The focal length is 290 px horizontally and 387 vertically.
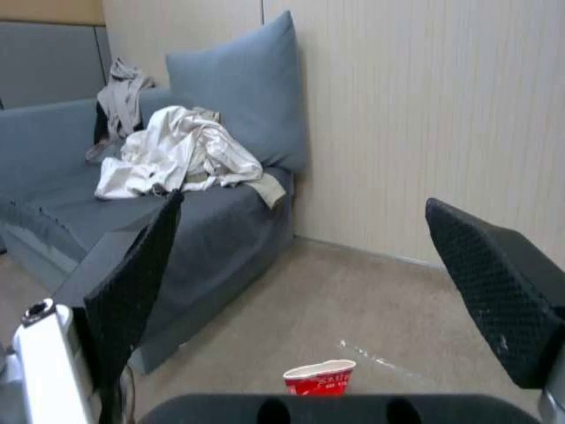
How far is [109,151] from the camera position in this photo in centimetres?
155.2

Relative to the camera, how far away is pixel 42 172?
1.470 metres

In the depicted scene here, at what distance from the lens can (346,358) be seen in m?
0.734

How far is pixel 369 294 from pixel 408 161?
35.9 centimetres

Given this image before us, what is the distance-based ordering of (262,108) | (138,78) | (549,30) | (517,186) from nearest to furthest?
1. (549,30)
2. (517,186)
3. (262,108)
4. (138,78)

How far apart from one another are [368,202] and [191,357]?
2.352 ft

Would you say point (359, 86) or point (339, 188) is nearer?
point (359, 86)

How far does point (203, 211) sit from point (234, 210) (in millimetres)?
99

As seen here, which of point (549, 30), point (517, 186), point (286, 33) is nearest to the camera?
point (549, 30)

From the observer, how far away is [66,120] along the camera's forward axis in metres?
1.521

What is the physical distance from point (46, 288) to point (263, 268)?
2.981 ft

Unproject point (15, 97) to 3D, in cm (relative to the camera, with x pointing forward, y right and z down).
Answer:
(146.8, -137.1, -45.2)

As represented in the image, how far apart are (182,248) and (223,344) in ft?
0.799

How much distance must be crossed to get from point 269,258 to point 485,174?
73.5 centimetres

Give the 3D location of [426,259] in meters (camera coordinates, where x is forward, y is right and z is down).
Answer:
(1.002, 0.506, 0.120)

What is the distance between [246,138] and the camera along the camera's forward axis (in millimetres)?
1084

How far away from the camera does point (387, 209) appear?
1037mm

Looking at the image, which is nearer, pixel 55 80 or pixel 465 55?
pixel 465 55

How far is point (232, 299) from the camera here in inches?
38.46

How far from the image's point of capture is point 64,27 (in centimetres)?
158.4

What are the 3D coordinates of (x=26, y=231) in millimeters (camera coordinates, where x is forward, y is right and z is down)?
(1027, -922, 44)

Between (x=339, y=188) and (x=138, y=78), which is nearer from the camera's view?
(x=339, y=188)

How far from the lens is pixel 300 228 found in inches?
50.03
